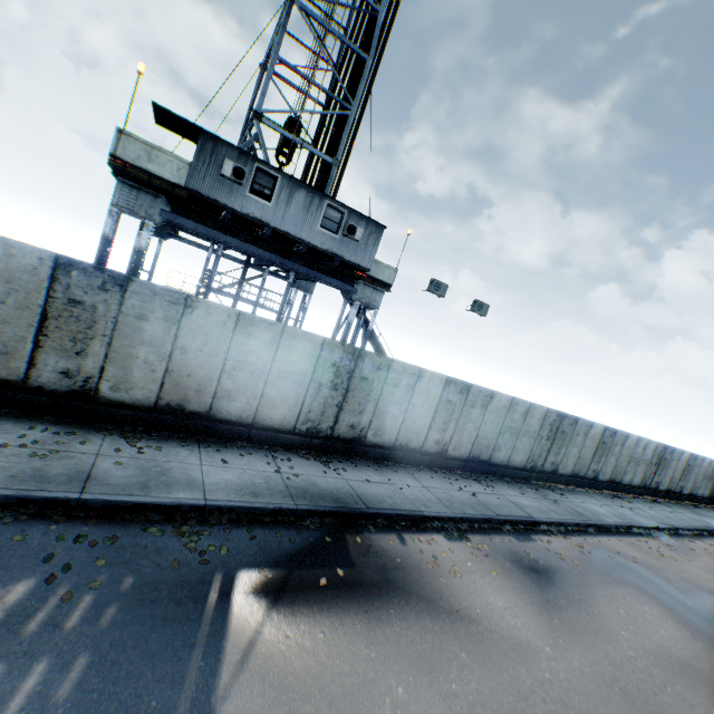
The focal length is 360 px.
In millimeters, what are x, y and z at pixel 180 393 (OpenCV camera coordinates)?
(-4373, 897, 8828)

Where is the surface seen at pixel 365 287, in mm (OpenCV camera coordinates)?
(371, -3094, 15844)

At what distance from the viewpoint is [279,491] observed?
314 inches

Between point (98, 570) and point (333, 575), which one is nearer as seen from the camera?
point (98, 570)

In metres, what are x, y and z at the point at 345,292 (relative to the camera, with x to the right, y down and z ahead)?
(-0.55, -2.99, 16.62)

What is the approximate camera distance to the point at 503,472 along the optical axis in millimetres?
15117

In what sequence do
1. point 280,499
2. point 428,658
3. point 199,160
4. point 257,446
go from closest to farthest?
point 428,658
point 280,499
point 257,446
point 199,160

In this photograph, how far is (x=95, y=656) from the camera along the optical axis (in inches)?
150

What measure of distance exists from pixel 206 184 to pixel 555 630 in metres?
14.2

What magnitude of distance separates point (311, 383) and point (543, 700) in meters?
7.78

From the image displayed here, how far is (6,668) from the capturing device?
3455 millimetres

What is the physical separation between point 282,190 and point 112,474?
32.2 feet

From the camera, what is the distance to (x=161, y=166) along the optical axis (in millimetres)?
10547

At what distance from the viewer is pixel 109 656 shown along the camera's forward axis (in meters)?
3.86

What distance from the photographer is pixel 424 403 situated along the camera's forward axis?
12.4 meters

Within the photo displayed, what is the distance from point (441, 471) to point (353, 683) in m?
9.30

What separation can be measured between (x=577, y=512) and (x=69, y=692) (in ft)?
51.7

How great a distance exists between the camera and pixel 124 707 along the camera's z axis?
11.4 ft

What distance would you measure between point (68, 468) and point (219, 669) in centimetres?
447

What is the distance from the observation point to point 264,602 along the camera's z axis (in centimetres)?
520

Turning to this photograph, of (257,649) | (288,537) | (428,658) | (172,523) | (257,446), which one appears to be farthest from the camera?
(257,446)

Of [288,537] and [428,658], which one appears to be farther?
[288,537]
